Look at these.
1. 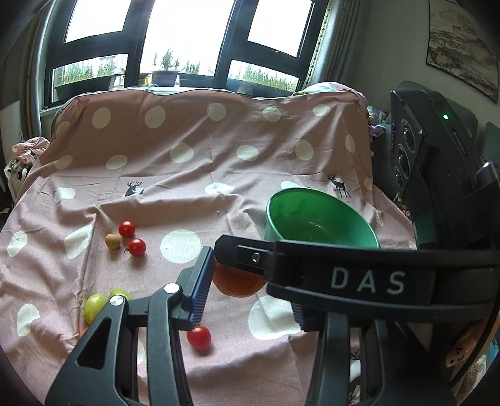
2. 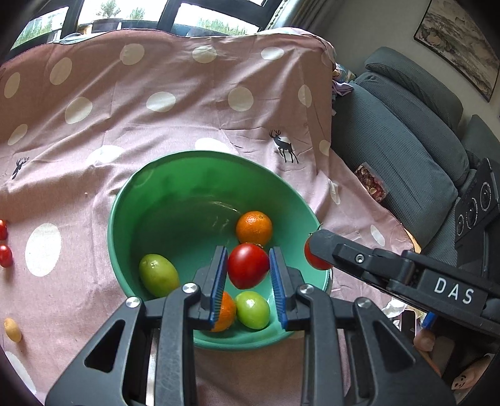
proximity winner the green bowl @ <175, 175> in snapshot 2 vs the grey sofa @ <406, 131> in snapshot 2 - the green bowl
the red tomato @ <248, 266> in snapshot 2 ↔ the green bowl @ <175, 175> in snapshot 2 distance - 142 millimeters
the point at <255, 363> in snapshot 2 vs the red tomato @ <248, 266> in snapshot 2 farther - the point at <255, 363> in snapshot 2
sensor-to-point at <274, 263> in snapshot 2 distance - 104 millimeters
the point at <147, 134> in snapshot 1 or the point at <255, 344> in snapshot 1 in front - the point at <255, 344> in snapshot 1
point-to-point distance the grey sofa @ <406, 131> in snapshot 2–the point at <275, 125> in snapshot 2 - 545 millimeters
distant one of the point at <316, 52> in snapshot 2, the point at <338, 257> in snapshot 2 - the point at <316, 52> in snapshot 2
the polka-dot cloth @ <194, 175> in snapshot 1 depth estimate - 446 millimeters
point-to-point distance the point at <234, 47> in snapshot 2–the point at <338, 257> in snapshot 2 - 585 millimeters
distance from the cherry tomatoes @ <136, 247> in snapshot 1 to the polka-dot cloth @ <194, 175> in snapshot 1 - 244 millimeters
